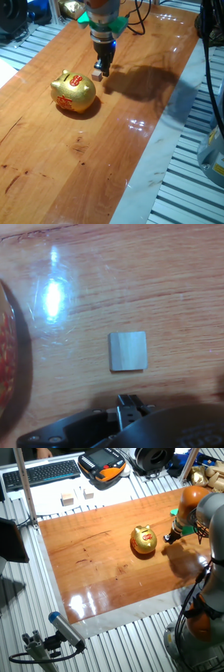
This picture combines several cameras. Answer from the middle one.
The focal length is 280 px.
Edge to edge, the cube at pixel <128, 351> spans 1.1 inches.
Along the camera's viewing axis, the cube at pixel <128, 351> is 8.6 inches out.
